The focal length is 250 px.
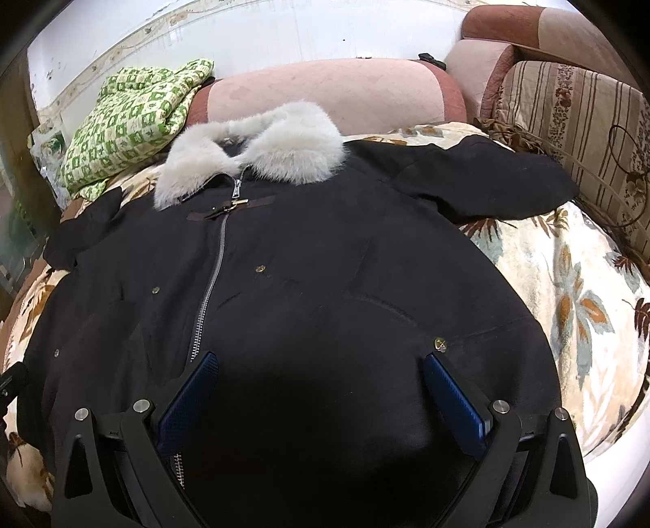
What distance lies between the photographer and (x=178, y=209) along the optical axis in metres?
0.323

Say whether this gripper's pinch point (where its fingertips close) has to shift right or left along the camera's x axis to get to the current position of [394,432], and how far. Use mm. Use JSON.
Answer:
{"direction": "right", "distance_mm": 32}

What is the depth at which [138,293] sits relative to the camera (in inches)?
8.01

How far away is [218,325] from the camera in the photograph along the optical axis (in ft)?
0.517

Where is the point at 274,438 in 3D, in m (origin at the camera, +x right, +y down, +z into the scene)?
(-0.022, 0.076, 0.100)

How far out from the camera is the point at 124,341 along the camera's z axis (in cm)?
15.5

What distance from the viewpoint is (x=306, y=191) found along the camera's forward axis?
31.5 centimetres

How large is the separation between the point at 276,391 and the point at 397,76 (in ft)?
2.380

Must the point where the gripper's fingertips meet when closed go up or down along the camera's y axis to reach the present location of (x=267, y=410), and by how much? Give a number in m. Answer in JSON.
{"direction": "down", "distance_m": 0.028}

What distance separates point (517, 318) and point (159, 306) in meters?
0.277

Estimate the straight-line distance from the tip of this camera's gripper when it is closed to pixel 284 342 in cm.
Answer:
2.3

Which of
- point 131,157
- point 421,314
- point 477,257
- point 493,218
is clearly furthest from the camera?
point 131,157

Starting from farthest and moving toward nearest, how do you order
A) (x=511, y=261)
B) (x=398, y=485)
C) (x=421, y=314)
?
(x=511, y=261)
(x=421, y=314)
(x=398, y=485)

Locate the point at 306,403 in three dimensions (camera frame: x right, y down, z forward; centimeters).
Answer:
(-0.7, 5.9, 10.9)

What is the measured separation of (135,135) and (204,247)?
0.466m

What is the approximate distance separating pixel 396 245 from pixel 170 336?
0.656 feet

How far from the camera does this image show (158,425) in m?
0.058

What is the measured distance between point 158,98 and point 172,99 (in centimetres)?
4.0

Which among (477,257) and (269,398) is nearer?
(269,398)

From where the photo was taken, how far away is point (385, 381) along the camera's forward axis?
0.110 metres

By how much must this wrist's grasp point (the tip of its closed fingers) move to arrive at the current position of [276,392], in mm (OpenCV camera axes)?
(-24, 20, -14)

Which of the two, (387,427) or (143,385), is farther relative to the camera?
(143,385)

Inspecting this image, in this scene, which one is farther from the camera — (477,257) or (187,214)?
(187,214)

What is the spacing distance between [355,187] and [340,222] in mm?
80

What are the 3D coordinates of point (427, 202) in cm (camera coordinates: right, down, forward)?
(11.8, -8.6, 25.3)

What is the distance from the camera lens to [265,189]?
331mm

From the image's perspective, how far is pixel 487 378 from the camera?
10.6cm
